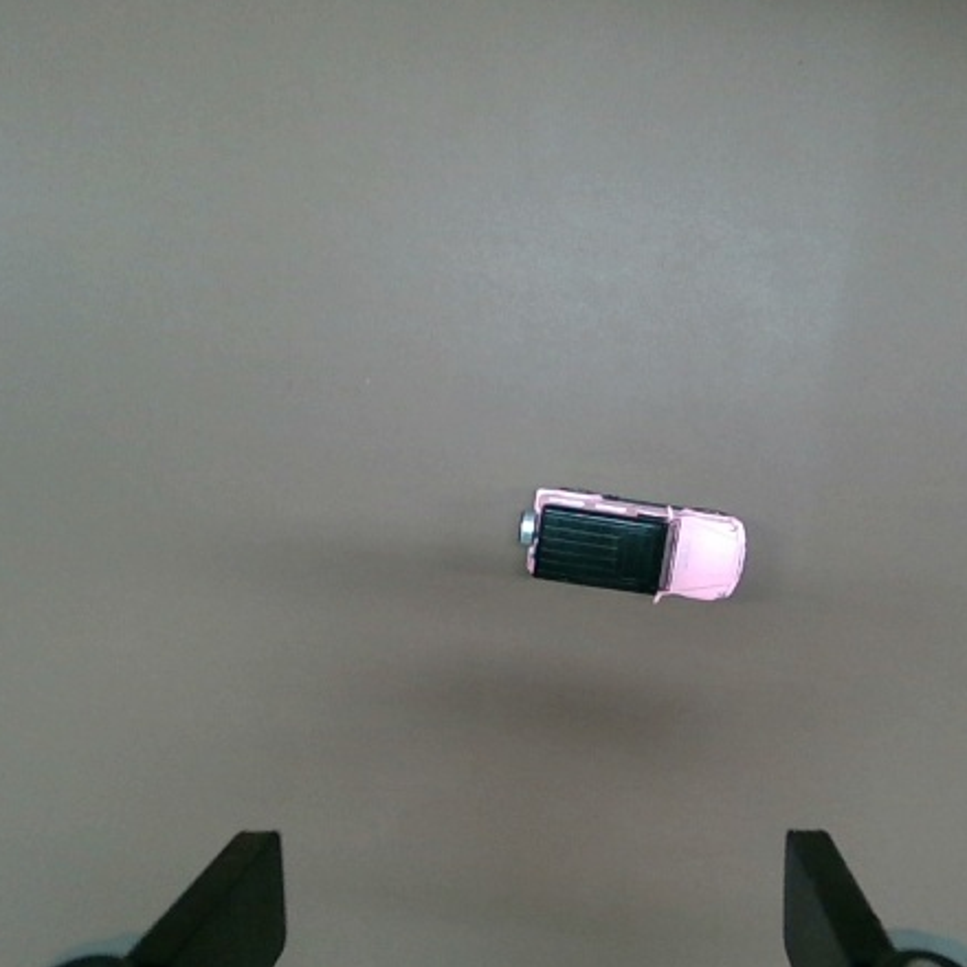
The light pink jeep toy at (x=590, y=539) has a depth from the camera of 19 inches.
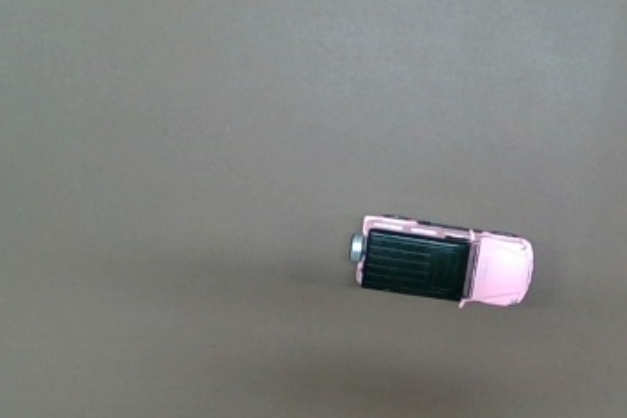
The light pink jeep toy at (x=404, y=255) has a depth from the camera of 18 inches.
